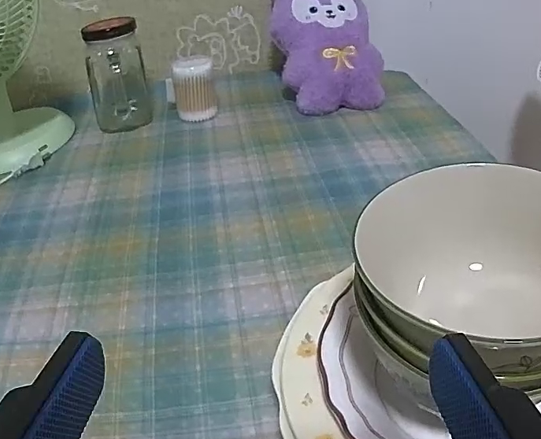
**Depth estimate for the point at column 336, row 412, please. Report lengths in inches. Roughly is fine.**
Its depth is about 9 in.

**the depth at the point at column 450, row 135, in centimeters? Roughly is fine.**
That's 56 cm.

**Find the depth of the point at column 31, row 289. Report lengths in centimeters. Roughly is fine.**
The camera is 38 cm from the point at column 31, row 289.

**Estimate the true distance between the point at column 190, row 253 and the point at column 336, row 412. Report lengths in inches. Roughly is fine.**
9 in

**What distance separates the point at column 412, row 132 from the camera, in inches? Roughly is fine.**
It's 23 in away.

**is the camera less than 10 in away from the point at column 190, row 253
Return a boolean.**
false

